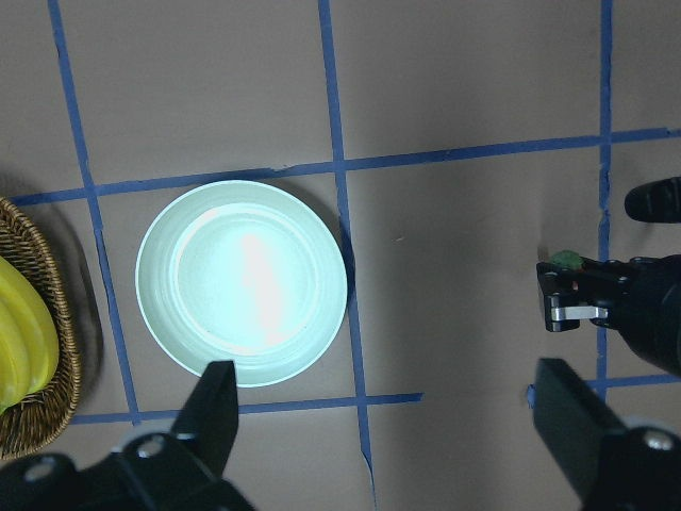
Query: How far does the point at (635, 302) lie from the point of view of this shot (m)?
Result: 0.302 meters.
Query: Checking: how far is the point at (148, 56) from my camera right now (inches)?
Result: 17.2 inches.
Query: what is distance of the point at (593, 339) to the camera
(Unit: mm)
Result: 481 millimeters.
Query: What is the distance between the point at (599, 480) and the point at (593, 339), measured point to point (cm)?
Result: 44.8 centimeters.
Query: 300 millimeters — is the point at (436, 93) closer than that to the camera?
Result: No.
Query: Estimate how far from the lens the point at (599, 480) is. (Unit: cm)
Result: 8.1 centimeters.
